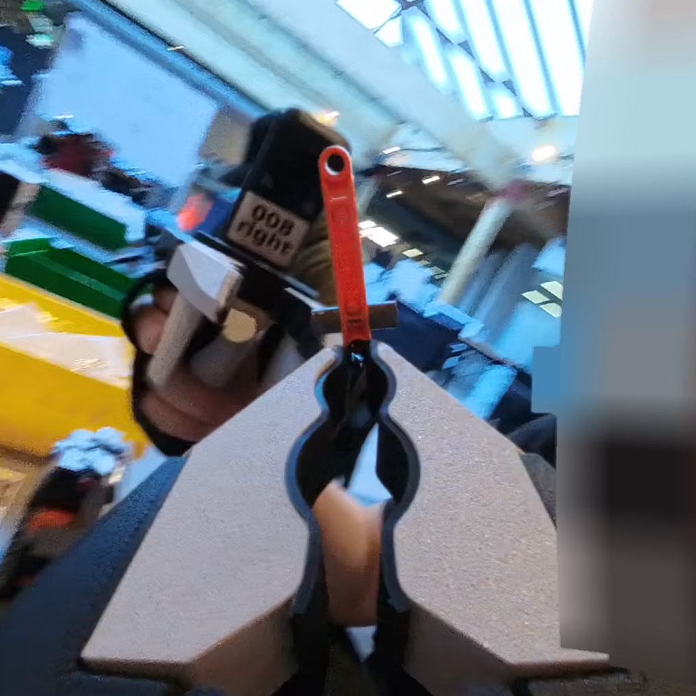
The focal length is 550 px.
Out of pixel (x=84, y=27) and pixel (x=349, y=387), closest to the camera is pixel (x=349, y=387).
The distance between the lens and pixel (x=14, y=614) is 2.7 in.
Of pixel (x=208, y=203) and pixel (x=313, y=432), the one nearer the lens is pixel (x=313, y=432).
The distance between the camera and pixel (x=92, y=289) comes out to 34.9 in.
Pixel (x=208, y=203) and pixel (x=79, y=519) sit about 153.1 in from each other.
